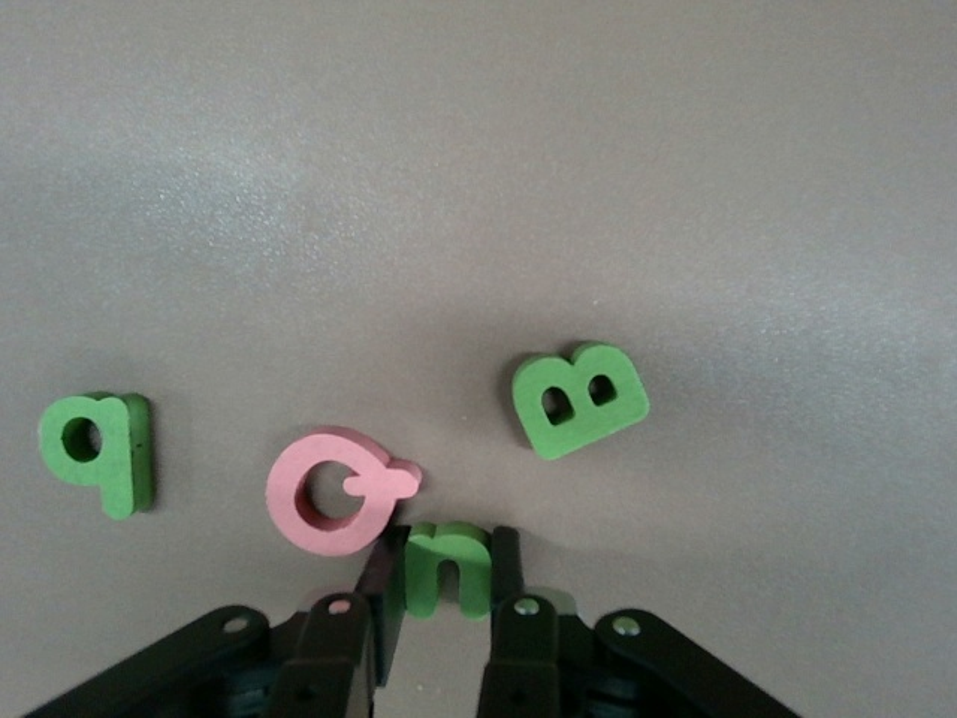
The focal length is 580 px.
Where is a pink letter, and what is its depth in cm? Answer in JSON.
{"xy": [383, 479], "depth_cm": 14.8}
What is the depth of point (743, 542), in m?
0.16
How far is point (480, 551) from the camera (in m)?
0.15
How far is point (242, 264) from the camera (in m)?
0.15
